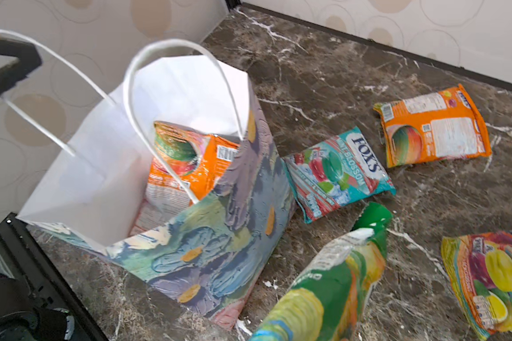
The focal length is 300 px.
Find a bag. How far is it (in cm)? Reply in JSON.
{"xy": [201, 257], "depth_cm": 27.7}
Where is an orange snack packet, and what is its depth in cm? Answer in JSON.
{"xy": [435, 127], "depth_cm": 47.3}
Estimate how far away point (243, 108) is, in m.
0.269
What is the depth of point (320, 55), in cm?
64.4
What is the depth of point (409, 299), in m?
0.405
